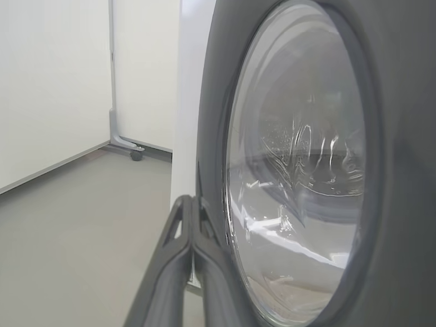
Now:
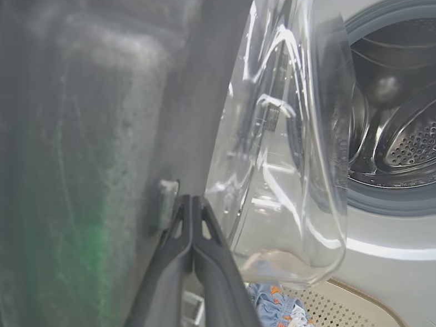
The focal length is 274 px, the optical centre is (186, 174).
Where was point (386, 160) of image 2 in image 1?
[340, 169]
